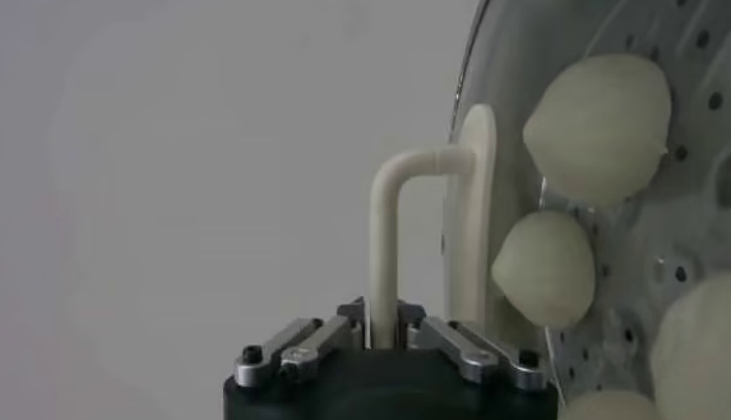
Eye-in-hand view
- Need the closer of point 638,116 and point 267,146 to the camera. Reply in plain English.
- Point 638,116 is closer.
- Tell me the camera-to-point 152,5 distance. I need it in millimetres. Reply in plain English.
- That's 504 mm.
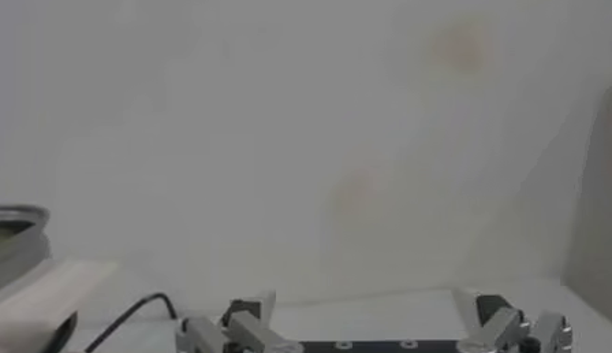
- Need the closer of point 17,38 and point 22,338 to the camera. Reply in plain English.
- Point 22,338 is closer.
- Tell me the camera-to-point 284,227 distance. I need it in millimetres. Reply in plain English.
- That's 603 mm.
